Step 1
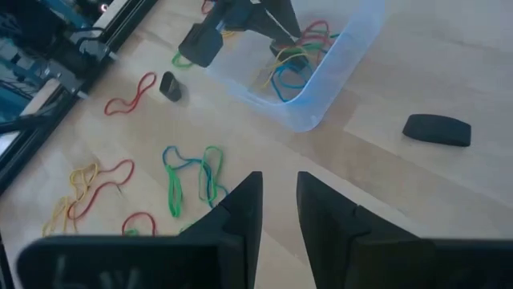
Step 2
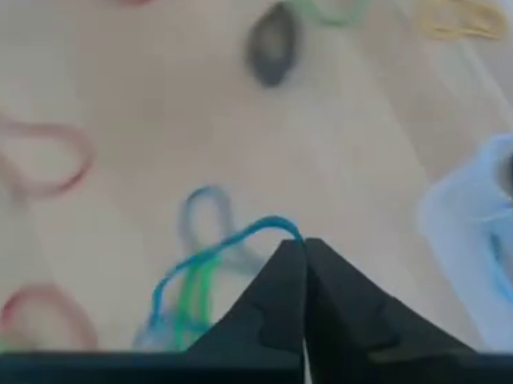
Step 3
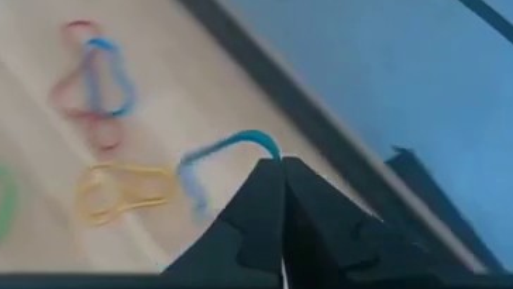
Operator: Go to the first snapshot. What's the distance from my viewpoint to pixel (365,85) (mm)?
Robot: 302
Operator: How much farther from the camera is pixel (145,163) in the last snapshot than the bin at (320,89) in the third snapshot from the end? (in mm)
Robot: 83
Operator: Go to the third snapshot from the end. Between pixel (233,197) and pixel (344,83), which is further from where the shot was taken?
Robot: pixel (344,83)
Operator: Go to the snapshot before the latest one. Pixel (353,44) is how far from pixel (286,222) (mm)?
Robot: 144
